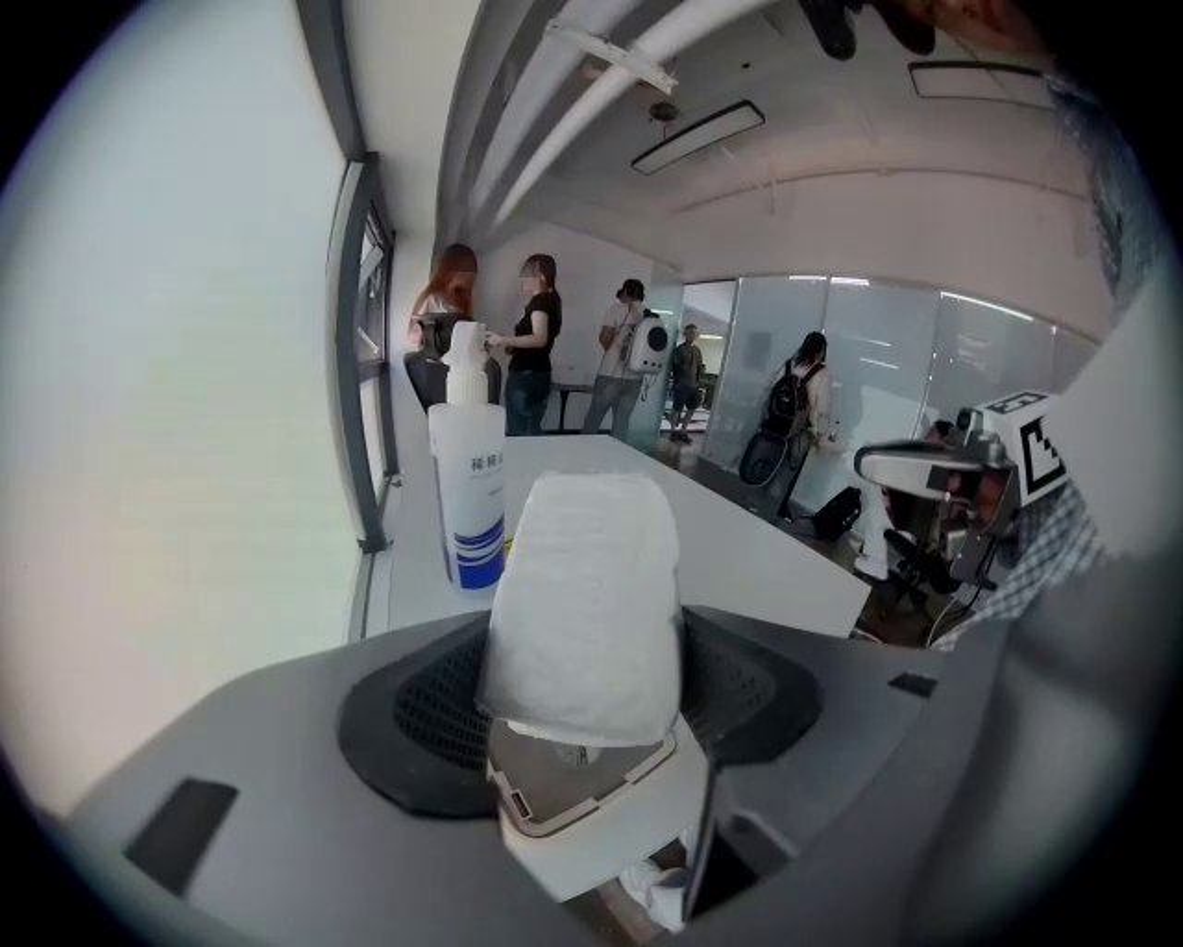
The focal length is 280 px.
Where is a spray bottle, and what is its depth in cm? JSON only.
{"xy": [466, 430], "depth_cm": 18.7}
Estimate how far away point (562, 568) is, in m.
0.083
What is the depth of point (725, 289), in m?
2.971
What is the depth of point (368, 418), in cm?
143.5
